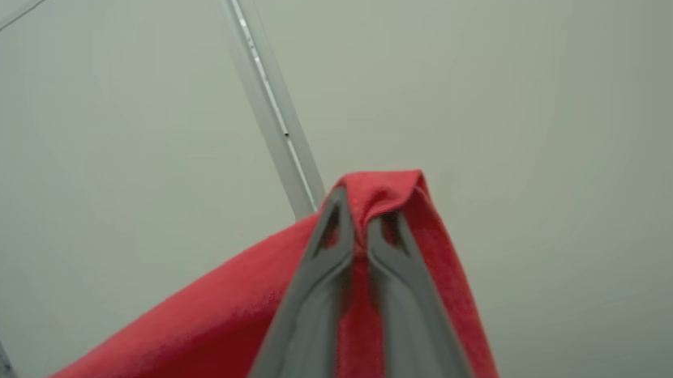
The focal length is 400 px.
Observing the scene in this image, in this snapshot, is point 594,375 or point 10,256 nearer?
point 594,375

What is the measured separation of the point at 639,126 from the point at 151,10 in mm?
882

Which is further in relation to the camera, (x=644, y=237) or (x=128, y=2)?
(x=128, y=2)

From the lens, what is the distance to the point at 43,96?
2.840ft

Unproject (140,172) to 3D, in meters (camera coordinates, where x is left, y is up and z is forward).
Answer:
(0.412, 0.036, 0.851)

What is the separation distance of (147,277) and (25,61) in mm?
545

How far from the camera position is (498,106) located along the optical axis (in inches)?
25.45

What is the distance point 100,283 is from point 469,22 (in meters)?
0.966

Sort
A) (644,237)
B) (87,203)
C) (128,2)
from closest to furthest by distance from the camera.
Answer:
(644,237), (128,2), (87,203)

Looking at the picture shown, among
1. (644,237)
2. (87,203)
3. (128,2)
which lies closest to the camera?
(644,237)

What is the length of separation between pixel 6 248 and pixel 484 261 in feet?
3.667

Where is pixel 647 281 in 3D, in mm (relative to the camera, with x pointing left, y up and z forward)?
(-511, -153, 642)

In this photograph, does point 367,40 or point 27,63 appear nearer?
point 367,40

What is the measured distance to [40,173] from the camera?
91.6 cm

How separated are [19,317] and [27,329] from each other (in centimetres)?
3.5

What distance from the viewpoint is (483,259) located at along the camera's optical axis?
0.707 m

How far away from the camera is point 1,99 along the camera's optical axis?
89.5 centimetres

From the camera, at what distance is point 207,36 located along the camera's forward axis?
74.4 centimetres

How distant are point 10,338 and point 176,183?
707 mm

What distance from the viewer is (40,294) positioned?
1.005 m

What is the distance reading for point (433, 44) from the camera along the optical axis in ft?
2.137

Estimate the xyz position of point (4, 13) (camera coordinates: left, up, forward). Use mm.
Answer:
(721, 381, 837)

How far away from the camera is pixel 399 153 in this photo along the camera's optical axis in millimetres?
706
